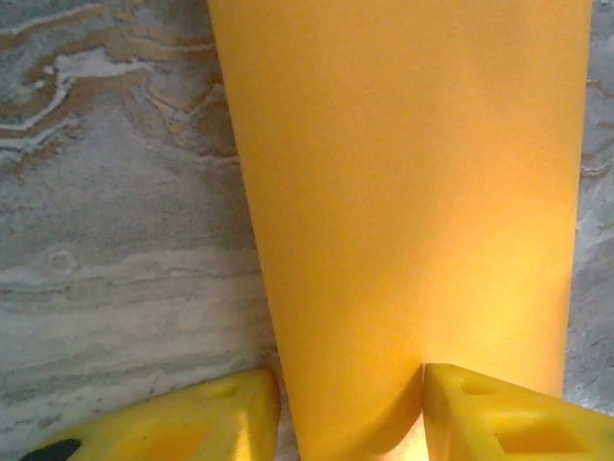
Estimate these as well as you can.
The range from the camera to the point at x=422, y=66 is 82 mm.
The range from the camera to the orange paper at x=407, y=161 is 86 mm.
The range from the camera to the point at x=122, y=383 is 80 mm.
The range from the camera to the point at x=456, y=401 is 73 mm.
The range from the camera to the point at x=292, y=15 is 69 mm.
